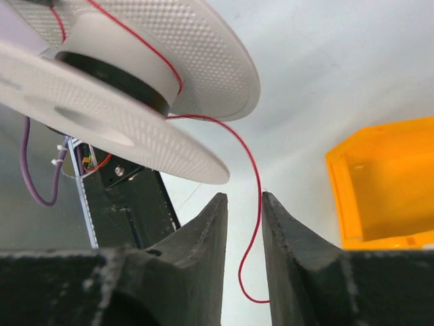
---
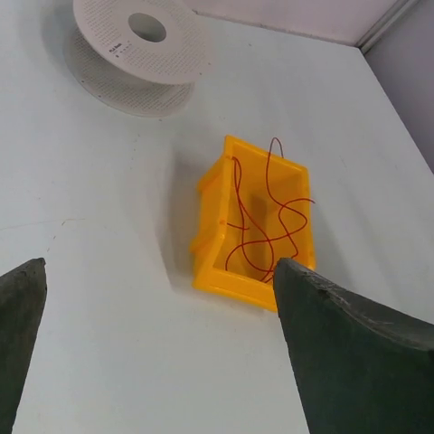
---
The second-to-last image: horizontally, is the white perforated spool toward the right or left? left
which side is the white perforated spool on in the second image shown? left
